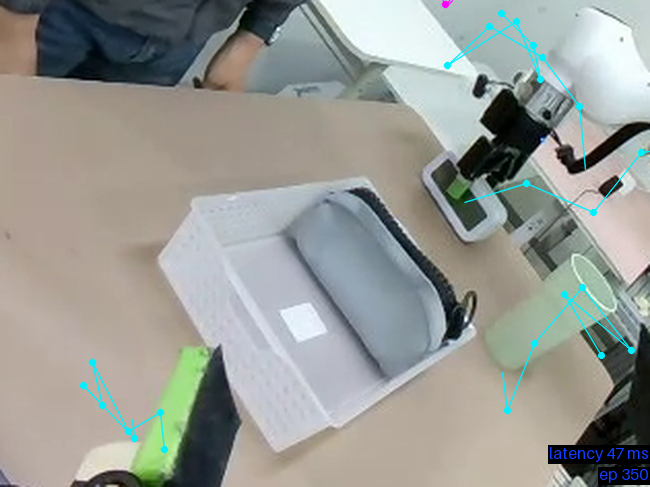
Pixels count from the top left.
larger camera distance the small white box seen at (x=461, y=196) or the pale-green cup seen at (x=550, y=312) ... small white box
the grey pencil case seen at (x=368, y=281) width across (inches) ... 3.9
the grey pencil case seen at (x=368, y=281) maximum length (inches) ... 7.4
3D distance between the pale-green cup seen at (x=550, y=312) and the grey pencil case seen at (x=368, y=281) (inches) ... 12.0
